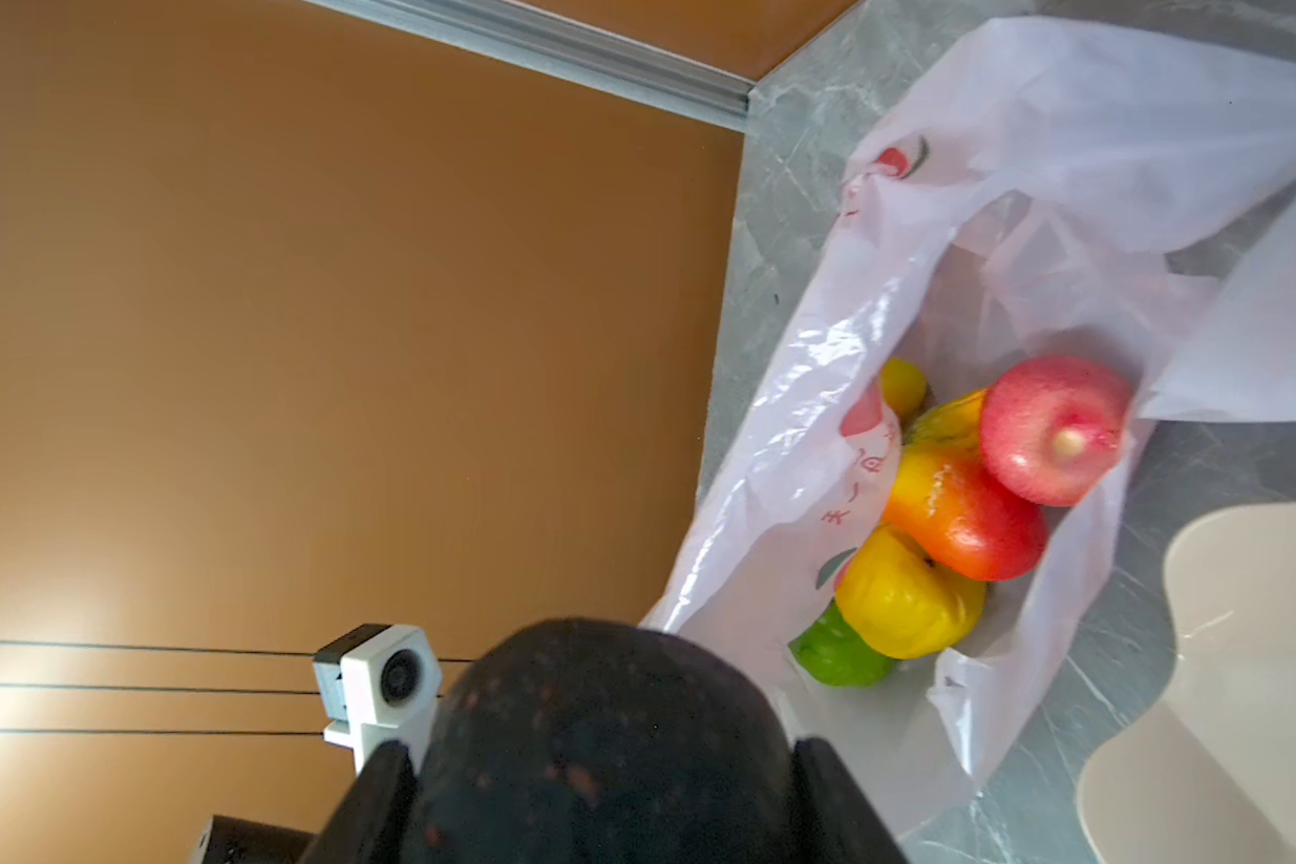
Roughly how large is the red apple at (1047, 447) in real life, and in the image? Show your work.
Actual size: about 6.0 cm
Endpoints: (1037, 502), (1065, 356)
Apparent size = sqrt((1065 - 1037)^2 + (502 - 356)^2) = 149 px
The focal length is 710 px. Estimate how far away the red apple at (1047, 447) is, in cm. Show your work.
Depth = focal length * actual size / apparent size = 710 * 6.0 / 149 = 28.6 cm
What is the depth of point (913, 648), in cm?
37.1
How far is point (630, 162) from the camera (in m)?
0.81
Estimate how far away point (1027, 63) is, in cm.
20.5
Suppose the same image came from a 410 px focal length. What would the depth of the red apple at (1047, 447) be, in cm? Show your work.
Depth = focal length * actual size / apparent size = 410 * 6.0 / 149 = 16.5 cm
